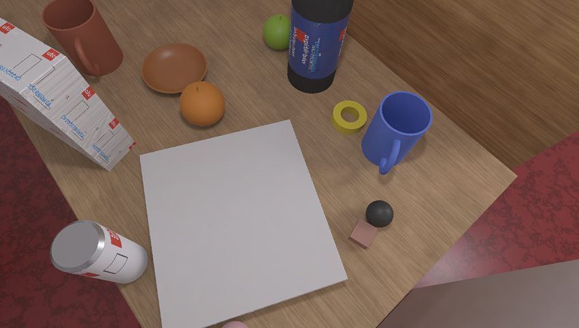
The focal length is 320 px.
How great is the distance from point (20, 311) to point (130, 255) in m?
1.093

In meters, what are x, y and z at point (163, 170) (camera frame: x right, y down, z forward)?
(-0.185, 0.009, 0.469)

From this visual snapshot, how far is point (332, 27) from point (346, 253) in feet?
1.056

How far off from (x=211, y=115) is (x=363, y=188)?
26.6 cm

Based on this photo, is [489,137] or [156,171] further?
[489,137]

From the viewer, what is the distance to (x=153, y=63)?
1.906ft

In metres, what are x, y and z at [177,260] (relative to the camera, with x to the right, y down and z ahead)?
(-0.146, 0.125, 0.417)

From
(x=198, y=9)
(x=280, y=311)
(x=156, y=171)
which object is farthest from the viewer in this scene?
(x=198, y=9)

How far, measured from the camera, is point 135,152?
51.6cm

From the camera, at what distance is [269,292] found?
0.406 metres

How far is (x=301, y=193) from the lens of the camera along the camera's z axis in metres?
0.464

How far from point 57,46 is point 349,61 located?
0.552m

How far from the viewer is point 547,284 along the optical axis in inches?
21.76

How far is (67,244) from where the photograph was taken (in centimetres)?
32.3

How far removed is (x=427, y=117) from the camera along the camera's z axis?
0.457 meters

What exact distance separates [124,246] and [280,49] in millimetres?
427

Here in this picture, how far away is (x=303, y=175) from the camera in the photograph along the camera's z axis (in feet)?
1.561

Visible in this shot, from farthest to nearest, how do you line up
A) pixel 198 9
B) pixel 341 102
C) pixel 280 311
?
1. pixel 198 9
2. pixel 341 102
3. pixel 280 311

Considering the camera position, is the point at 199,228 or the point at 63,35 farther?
the point at 63,35

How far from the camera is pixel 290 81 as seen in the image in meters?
0.585

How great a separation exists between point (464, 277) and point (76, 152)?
1.307 m

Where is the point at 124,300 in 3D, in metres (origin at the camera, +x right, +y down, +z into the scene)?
(-0.582, 0.480, 1.130)
